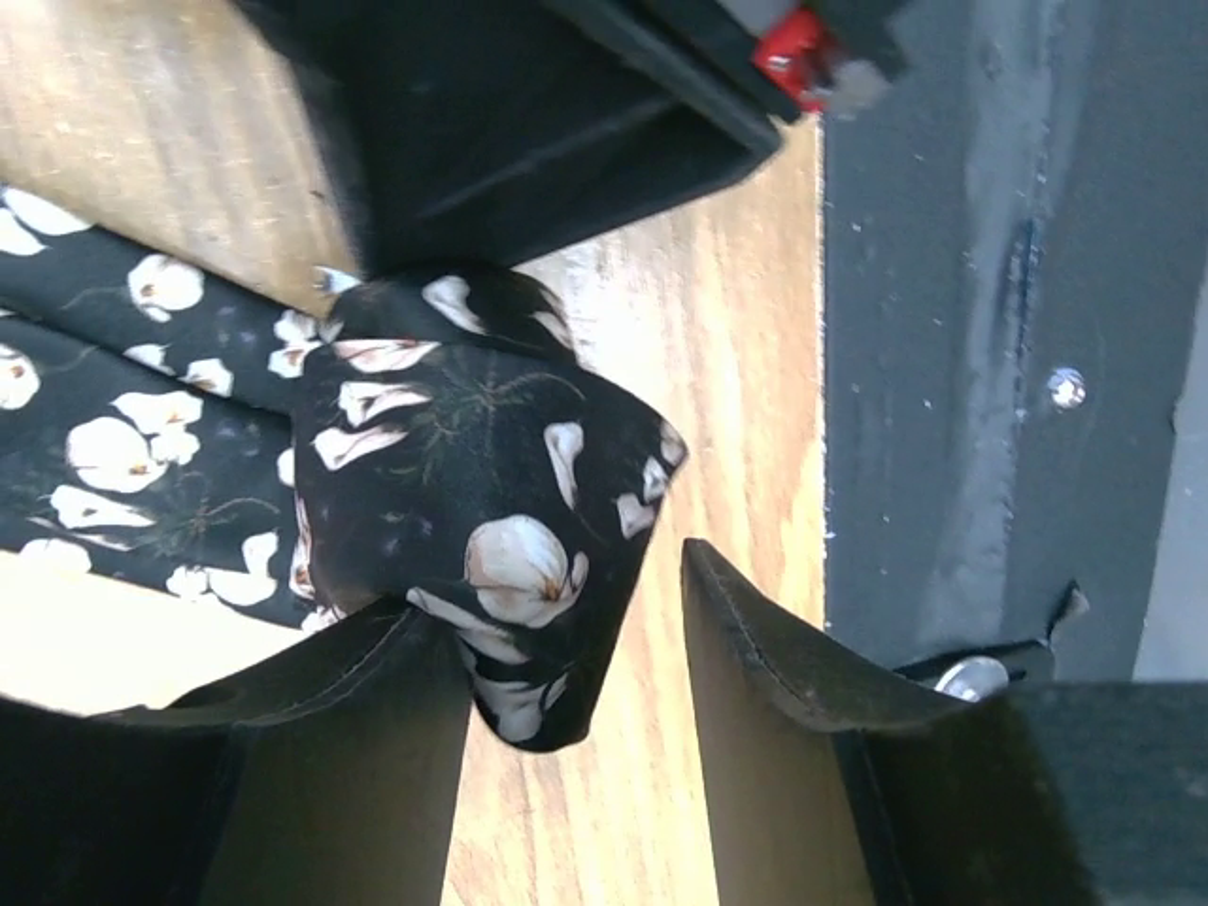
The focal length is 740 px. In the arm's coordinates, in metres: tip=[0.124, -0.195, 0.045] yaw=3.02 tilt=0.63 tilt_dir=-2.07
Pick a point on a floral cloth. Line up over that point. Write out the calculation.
Floral cloth: at (216, 448)
Where the gripper would land: (577, 555)
Error right in the image ≈ -0.067 m
Error up in the image ≈ 0.023 m
Image right, in the arm's axes = (cos(yaw), sin(yaw)) = (cos(3.02), sin(3.02)) = (-0.993, 0.121)
Image up, in the arm's axes = (-sin(yaw), cos(yaw)) = (-0.121, -0.993)
Move = error right × image right + error up × image up = -0.067 × (-0.993, 0.121) + 0.023 × (-0.121, -0.993) = (0.064, -0.031) m
Goal = tip + move = (0.124, -0.195) + (0.064, -0.031) = (0.188, -0.226) m
Distance to move = √(0.064² + (-0.031)²) = 0.071 m
Lined up before moving (within 0.02 m)? 0.071 ≥ 0.02, so no
